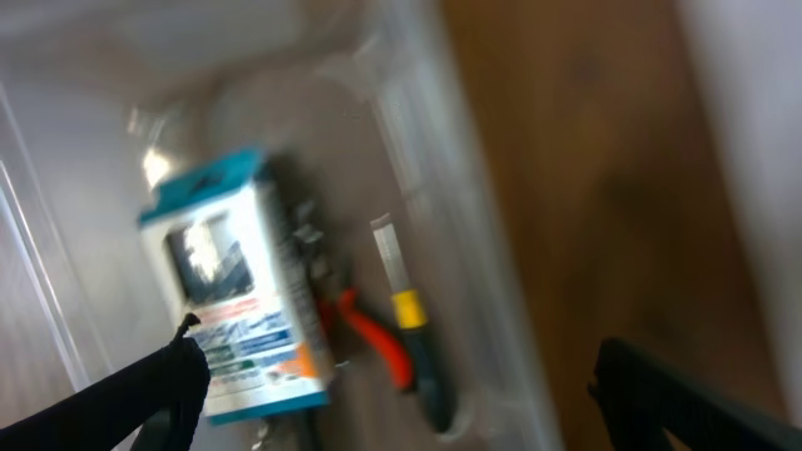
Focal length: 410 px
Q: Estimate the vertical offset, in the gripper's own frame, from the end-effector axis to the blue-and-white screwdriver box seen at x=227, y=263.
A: For the arm to point straight at the blue-and-white screwdriver box seen at x=227, y=263, its up/down shift in the gripper frame is 3.5 cm down.
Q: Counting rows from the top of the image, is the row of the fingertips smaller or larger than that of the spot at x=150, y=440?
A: The row number is smaller for the fingertips.
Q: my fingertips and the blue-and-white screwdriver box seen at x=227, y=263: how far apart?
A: Around 14.6 cm to the blue-and-white screwdriver box seen at x=227, y=263.
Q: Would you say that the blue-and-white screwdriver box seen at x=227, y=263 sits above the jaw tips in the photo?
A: Yes.
